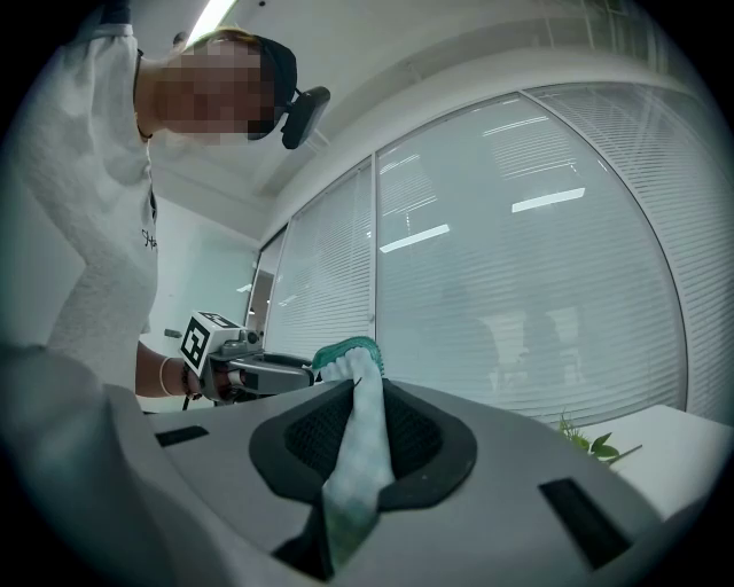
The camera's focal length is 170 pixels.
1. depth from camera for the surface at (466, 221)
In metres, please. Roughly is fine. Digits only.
0.56
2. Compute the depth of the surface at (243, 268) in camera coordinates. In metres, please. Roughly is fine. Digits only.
1.99
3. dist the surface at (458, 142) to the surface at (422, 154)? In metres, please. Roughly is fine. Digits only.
0.20
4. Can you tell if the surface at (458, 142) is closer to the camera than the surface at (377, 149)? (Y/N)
Y
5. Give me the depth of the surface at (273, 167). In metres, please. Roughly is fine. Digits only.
1.95
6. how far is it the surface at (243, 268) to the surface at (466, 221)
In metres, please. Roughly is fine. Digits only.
2.48
